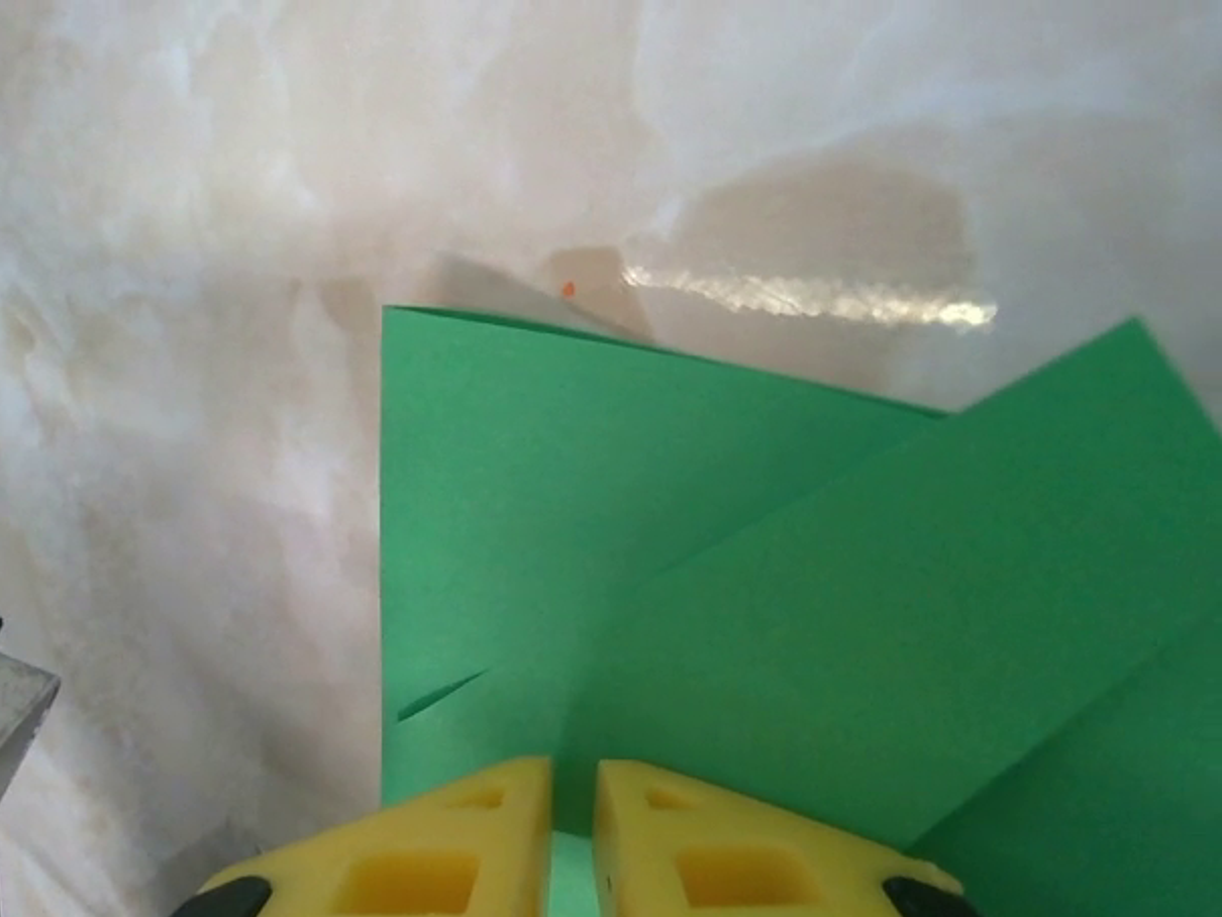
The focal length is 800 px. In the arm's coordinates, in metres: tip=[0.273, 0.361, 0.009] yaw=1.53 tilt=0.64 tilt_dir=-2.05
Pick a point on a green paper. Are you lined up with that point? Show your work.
Green paper: pixel (869, 651)
Going straight down, the gripper lands at: (581, 793)
Error right in the picture ≈ 0.033 m
Error up in the picture ≈ 0.026 m
Picture right, in the arm's axes = (cos(yaw), sin(yaw)) = (cos(1.53), sin(1.53)) = (0.041, 0.999)
Picture up, in the arm's axes = (-sin(yaw), cos(yaw)) = (-0.999, 0.041)
Move = error right · picture right + error up · picture up = 0.033 · (0.041, 0.999) + 0.026 · (-0.999, 0.041) = (-0.025, 0.034) m
Goal = tip + move = (0.273, 0.361) + (-0.025, 0.034) = (0.248, 0.395) m
Length of the move = √((-0.025)² + 0.034²) = 0.042 m
Lined up (within 0.02 m)? 0.042 ≥ 0.02, so no
